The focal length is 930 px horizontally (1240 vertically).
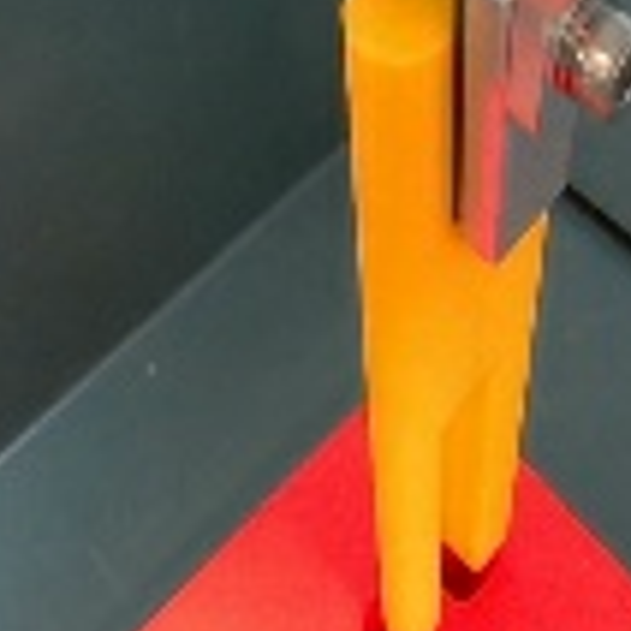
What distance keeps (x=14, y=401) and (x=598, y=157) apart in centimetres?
23.6

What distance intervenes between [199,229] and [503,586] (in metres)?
0.17

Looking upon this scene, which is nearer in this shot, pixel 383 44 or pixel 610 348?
pixel 383 44

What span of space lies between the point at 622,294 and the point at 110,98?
20.1 cm

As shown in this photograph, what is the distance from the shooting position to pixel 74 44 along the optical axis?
12.35 inches

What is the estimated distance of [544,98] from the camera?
0.12 meters

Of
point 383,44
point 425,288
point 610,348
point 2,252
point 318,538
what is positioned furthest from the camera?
point 610,348

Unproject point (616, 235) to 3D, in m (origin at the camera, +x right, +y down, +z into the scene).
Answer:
(0.125, -0.025, 0.377)

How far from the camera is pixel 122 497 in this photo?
0.33 meters

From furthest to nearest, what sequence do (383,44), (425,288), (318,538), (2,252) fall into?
(2,252), (318,538), (425,288), (383,44)

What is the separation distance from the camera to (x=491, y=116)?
0.422 ft

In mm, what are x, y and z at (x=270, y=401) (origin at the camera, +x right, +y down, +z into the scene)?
(-16, 24, 343)

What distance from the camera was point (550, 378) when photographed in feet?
1.13

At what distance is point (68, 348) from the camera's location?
34.4cm

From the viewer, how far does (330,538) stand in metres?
0.26

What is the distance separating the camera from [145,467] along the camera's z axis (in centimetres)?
33.2

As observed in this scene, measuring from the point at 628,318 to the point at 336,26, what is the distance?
0.15 metres

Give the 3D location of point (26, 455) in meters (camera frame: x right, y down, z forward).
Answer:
(-0.101, 0.037, 0.337)

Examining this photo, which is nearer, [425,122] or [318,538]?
[425,122]

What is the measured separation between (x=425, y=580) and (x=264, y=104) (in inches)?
7.77

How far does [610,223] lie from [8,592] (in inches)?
9.95

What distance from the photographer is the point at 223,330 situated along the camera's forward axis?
0.36 metres
